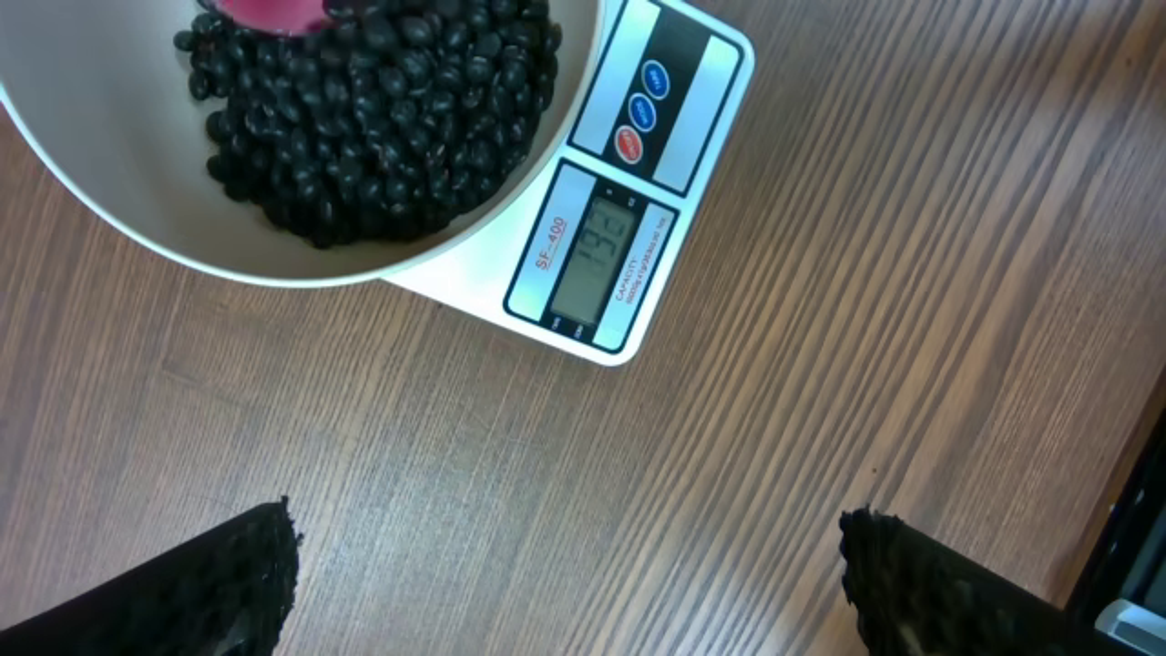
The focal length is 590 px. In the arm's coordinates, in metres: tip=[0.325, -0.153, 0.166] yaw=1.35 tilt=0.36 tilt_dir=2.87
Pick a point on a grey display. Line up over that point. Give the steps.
Grey display: at (602, 246)
Going straight down, the gripper lands at: (574, 367)
Gap right in the picture ~ 0.011 m
Gap up in the picture ~ 0.055 m
Picture right, in the arm's axes = (cos(yaw), sin(yaw)) = (cos(1.35), sin(1.35)) = (0.219, 0.976)
Picture up, in the arm's axes = (-sin(yaw), cos(yaw)) = (-0.976, 0.219)
Move = gap right * picture right + gap up * picture up = 0.011 * (0.219, 0.976) + 0.055 * (-0.976, 0.219) = (-0.051, 0.023) m
Goal = tip + move = (0.325, -0.153) + (-0.051, 0.023) = (0.274, -0.130) m
Length of the move = sqrt((-0.051)**2 + 0.023**2) = 0.056 m
Already lined up (within 0.02 m)? 0.056 >= 0.02, so no
